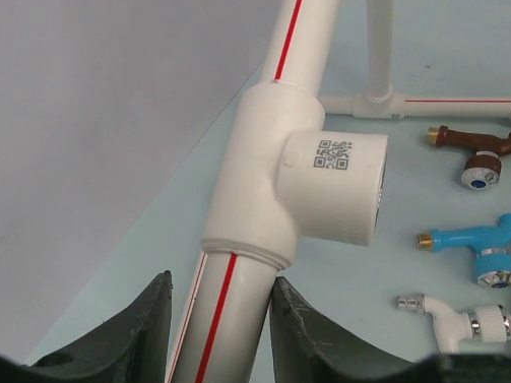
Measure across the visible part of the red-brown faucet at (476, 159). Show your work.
Physical size ≈ 6.9 cm
Opposite edges: (475, 189), (478, 134)
Size in pixels = √((478 - 475)² + (189 - 134)²) = 55 px
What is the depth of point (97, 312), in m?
0.611
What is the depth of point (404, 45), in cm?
57.3
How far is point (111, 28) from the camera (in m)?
0.448
